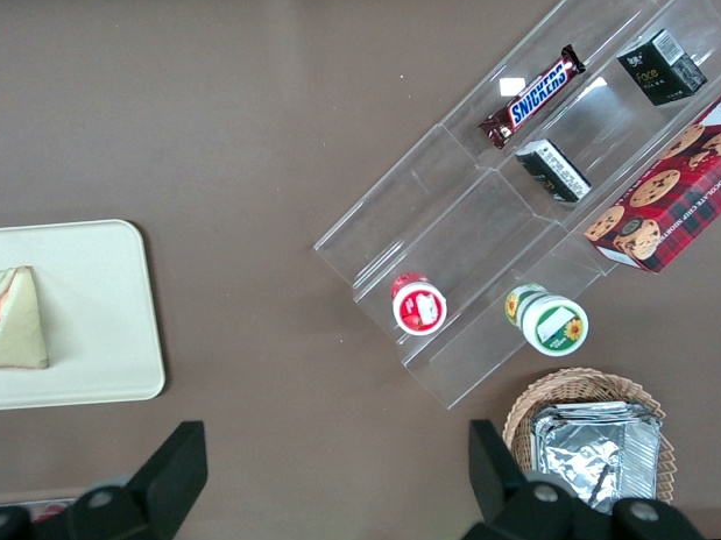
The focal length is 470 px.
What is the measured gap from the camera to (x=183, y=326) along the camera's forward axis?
0.639 metres

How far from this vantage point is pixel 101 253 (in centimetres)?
62.1

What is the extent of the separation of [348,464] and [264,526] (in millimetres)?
160

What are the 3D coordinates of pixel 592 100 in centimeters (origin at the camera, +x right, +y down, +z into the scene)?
(28.0, -20.5, 55.4)

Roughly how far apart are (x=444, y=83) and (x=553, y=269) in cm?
26.4

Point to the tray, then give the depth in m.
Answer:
(107, 339), 0.646 m

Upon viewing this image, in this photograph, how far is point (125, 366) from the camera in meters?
0.654

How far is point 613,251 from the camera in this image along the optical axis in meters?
0.449

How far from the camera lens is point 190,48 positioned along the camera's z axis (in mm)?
571

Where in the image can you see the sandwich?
[15,321]

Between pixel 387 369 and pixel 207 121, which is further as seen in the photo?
pixel 387 369

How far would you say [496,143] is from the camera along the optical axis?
1.703ft

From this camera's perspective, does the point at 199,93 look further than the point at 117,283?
No

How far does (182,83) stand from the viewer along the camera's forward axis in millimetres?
579

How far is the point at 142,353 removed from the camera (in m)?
0.648

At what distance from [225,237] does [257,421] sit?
26.4cm

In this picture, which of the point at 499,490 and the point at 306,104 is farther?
the point at 306,104

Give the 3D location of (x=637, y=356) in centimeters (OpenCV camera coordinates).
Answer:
(37.2, 11.7, 61.9)

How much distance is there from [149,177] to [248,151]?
5.26 inches
